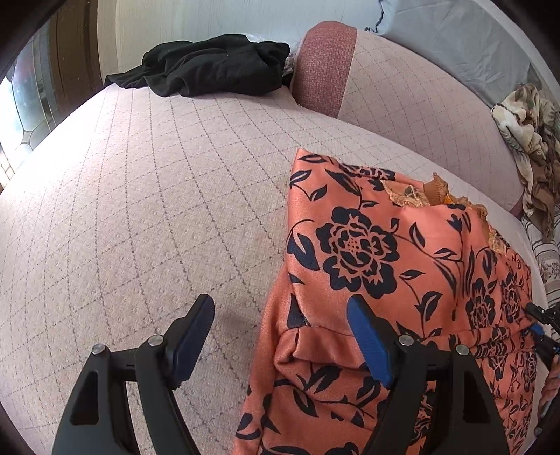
Depth to the black garment at 213,66, please. I need it in centimetres.
The camera is 24.1 centimetres from the black garment at 213,66.
Of the spot at 305,329 and the spot at 114,171, which is a longer way from the camera?
The spot at 114,171 is further away.
how far is the spot at 325,66 from the pink quilted sofa seat at 139,209 in real life
I need it in centimetres.
38.5 centimetres
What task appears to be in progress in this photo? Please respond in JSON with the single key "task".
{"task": "handling or folding a patterned cloth item"}
From the camera's point of view, which is nearer: the spot at 325,66 or the pink quilted sofa seat at 139,209?
Closer: the pink quilted sofa seat
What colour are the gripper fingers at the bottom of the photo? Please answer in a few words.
Black or dark grey.
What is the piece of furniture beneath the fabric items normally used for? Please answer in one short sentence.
It is normally used for sitting or resting on.
